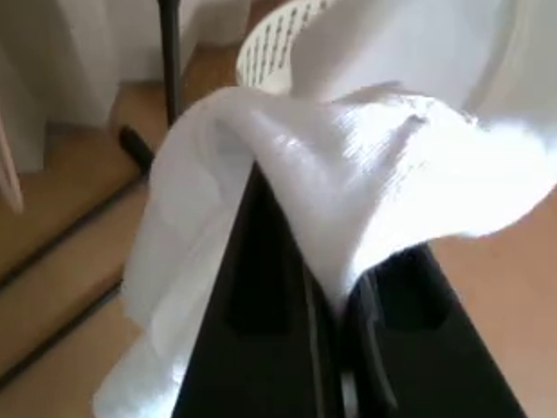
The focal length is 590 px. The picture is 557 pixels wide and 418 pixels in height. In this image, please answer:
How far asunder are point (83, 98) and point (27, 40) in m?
0.221

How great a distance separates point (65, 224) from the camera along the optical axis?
1.257 m

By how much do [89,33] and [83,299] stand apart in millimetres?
553

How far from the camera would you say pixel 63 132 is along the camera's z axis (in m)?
1.318

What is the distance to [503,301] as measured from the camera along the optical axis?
1.352 metres

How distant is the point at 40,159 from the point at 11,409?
1.648 feet

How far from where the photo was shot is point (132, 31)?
3.852ft

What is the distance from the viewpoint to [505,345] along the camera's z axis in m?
1.315

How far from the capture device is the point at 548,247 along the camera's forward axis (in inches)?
55.70

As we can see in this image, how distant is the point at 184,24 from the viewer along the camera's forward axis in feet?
4.120

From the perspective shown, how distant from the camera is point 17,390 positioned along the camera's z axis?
1152mm

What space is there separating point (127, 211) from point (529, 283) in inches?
36.56

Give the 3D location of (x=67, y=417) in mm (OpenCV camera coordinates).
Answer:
(-411, 402, 1153)

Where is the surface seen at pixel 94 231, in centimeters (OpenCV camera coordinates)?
(-39.9, 4.6, 126.7)

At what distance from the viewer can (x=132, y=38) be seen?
1.195 m

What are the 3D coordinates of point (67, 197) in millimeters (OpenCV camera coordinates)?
(-464, -28, 1281)

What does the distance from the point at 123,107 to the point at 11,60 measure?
0.387 meters
